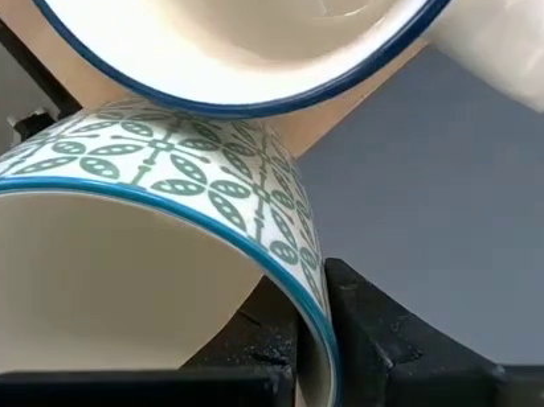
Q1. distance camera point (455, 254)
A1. Point (455, 254) sits about 0.227 m away.

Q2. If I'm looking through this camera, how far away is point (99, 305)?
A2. Around 0.122 m.

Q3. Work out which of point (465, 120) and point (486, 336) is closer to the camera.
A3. Point (465, 120) is nearer the lens.

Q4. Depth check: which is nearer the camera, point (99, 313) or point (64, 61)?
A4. Point (99, 313) is closest.

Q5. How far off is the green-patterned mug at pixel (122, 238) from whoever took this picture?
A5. The green-patterned mug at pixel (122, 238) sits about 0.121 m away.

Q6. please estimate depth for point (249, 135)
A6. Somewhere near 0.113 m.

